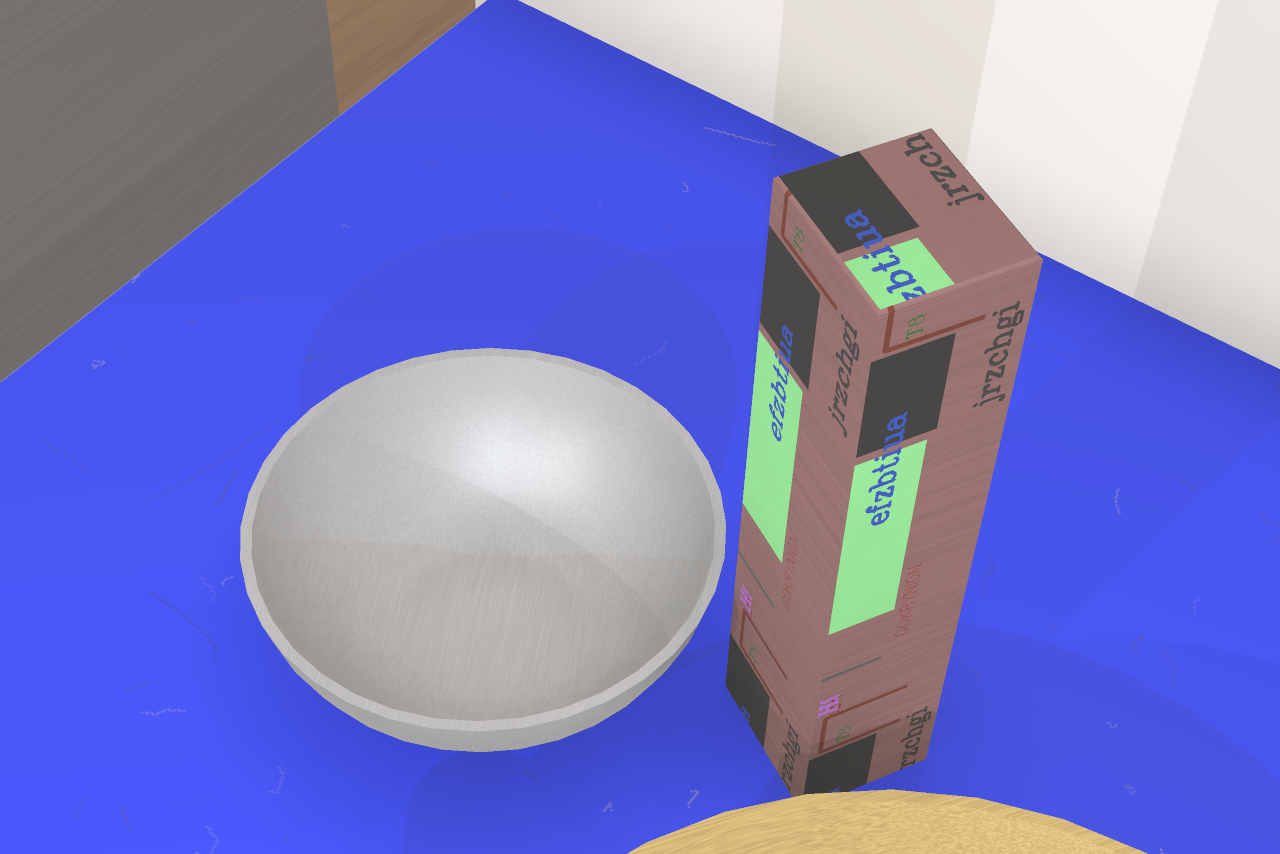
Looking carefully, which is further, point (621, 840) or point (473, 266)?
point (473, 266)

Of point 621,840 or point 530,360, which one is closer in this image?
point 621,840

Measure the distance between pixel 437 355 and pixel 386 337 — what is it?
0.075 m

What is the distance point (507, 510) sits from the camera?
0.614 meters

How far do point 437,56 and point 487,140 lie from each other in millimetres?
50

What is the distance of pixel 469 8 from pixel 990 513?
4.807 ft

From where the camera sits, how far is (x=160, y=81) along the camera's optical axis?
82.7 cm

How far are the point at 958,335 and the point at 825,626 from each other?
9.5 cm

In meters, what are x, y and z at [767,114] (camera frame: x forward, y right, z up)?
(0.740, 0.045, 0.110)

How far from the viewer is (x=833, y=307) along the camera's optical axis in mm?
433

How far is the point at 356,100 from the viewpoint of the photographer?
1918 millimetres

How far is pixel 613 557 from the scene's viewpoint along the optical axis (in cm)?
60.2

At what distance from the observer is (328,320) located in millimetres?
674

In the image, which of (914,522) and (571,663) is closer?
(914,522)

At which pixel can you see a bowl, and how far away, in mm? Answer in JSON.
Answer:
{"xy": [483, 547], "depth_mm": 610}

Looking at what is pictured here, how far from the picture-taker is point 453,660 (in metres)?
0.584

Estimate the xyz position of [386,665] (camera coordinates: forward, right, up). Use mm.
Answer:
(581, -70, -66)

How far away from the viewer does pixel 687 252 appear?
69.8 cm
